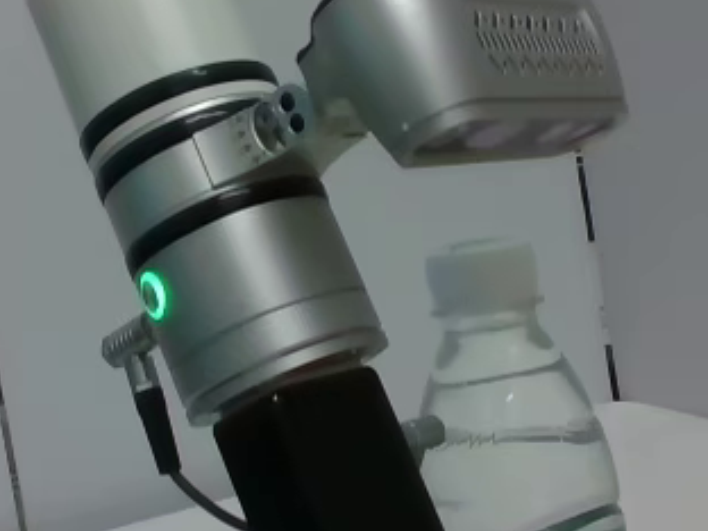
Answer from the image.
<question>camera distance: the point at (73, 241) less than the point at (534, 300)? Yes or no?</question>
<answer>No.</answer>
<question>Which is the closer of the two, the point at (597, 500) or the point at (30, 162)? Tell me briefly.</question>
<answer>It looks like the point at (597, 500) is nearer.</answer>
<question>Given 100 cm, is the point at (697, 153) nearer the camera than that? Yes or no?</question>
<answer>Yes.</answer>
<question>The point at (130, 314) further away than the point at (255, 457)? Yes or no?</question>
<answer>Yes.</answer>
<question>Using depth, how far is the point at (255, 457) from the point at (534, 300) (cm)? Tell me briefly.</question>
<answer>Roughly 11.3 cm in a straight line.</answer>
